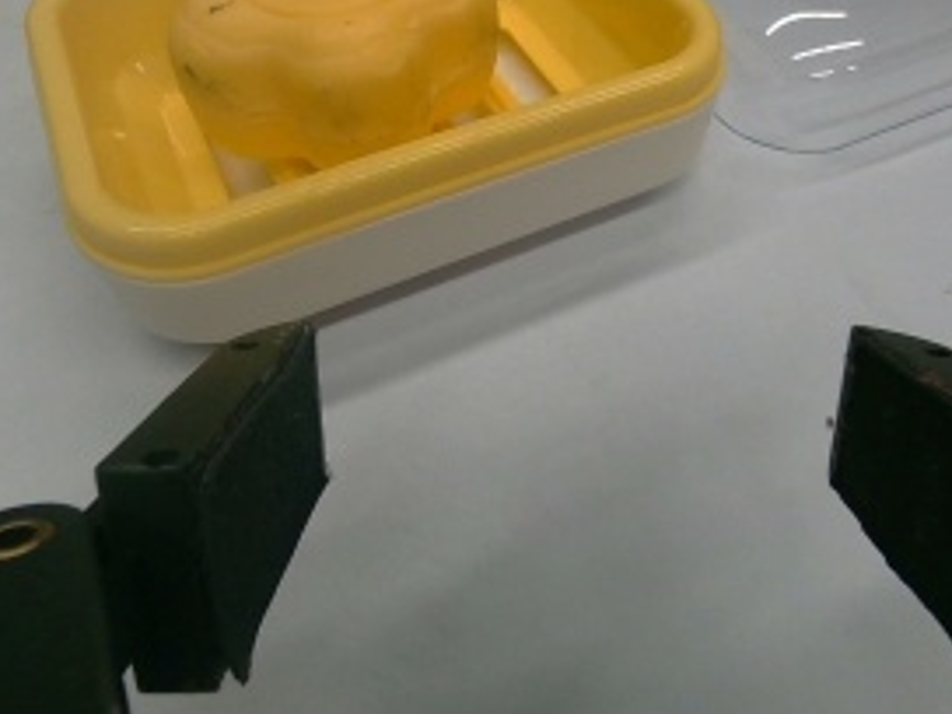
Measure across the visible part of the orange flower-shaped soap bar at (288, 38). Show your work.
Physical span ≈ 6.1 cm
Endpoints: (173, 38), (495, 38)
Span in the image = 495 − 173 = 322 px
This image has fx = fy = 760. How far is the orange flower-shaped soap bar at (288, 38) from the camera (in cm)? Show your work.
Depth = focal length × physical span / span in the image = 760 × 6.1 / 322 = 14.4 cm
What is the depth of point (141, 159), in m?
0.159
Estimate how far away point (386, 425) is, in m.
0.141
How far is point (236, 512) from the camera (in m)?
0.071
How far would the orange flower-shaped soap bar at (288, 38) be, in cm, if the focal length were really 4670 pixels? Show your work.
Depth = focal length × physical span / span in the image = 4670 × 6.1 / 322 = 88.5 cm
